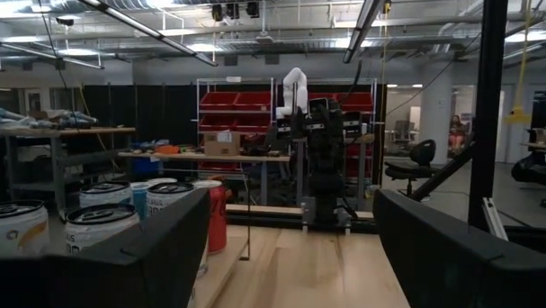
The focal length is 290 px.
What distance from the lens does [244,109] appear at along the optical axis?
3708 mm

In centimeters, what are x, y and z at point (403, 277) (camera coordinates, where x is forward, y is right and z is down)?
(9.0, 4.1, 3.8)

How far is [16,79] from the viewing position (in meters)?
4.162

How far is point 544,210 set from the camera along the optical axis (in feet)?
11.263

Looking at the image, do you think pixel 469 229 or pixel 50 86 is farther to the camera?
pixel 50 86

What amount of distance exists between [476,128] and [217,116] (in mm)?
3356

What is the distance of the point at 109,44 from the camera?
4.982 metres

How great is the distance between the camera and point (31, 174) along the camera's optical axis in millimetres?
3248

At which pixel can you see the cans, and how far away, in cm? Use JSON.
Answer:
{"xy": [101, 224], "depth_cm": 23.2}

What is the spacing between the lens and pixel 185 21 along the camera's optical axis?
4482 millimetres

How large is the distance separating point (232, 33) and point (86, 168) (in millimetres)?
2976

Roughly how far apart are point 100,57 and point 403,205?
6080mm

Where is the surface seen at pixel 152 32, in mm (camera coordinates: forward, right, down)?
(4323, -1801, -1808)

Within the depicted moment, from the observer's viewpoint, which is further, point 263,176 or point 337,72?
point 337,72

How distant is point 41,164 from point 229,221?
3.573 metres

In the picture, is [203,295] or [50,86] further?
[50,86]

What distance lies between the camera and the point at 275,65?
5097mm

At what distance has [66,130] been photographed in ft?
11.030
